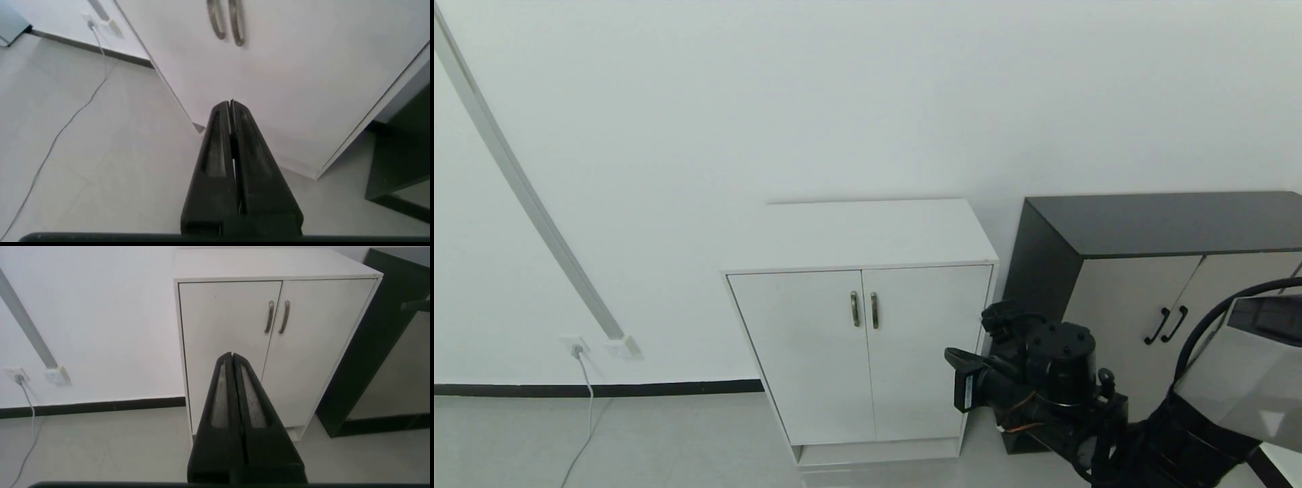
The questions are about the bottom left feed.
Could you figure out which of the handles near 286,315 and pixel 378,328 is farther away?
pixel 378,328
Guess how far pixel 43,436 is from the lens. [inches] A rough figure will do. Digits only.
44
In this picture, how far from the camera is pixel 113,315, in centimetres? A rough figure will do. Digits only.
88
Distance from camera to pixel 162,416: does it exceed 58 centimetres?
yep
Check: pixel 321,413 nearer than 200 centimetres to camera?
yep
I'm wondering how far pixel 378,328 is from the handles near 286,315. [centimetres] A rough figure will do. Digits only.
43
